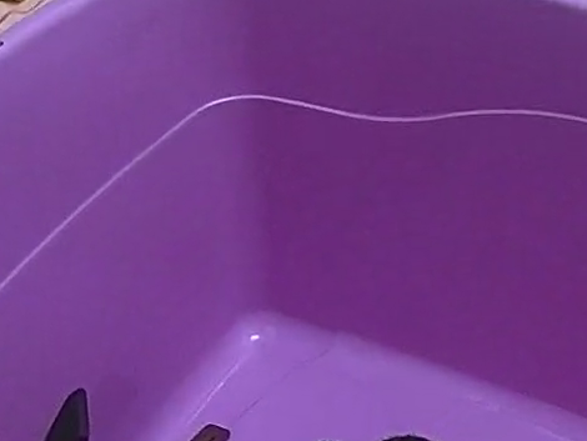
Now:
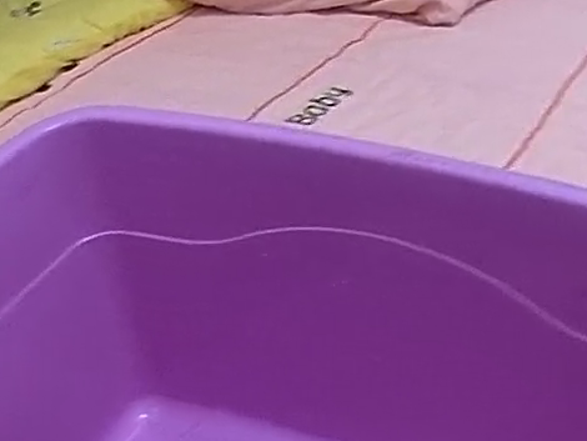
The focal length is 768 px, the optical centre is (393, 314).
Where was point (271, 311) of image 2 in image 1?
[457, 217]
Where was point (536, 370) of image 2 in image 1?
out of view
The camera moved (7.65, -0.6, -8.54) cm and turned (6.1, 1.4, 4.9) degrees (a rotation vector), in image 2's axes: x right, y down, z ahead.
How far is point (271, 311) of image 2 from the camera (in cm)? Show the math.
Same point in image 1: (457, 217)
Lens distortion: small
Corrected for the turn = (457, 217) rotated by (-6.1, -1.4, -4.9) degrees = (433, 295)
Shift in x = 433 − 271 = 162 px
Pixels from centre = 433 − 393 = 40 px
Depth = (focal length × move right − pixels from centre × move ahead) / shift = (768 × 7.65 − 40 × (-8.54)) / 162 = (5875.2 − (-341.6)) / 162 = 6216.8 / 162 = 38.4 cm
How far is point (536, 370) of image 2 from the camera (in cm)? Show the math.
Same point in image 1: out of view, so can't triangulate
Depth by eye ≈ 34.2 cm
